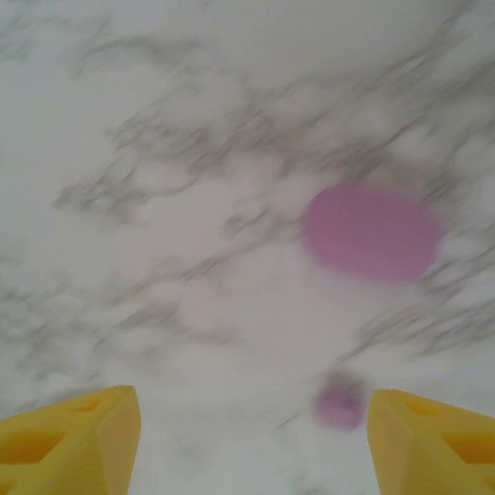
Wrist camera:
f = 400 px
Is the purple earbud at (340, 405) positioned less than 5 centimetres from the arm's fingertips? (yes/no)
No.

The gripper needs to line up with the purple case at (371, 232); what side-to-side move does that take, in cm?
I'd say 5 centimetres to the right.

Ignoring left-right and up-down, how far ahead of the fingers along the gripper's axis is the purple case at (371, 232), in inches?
That'd be 4 inches.

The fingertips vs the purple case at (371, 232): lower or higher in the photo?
In the photo, the fingertips appear lower than the purple case at (371, 232).

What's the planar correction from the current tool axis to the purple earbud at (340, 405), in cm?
It's 4 centimetres to the right and 7 centimetres down in the gripper's frame.

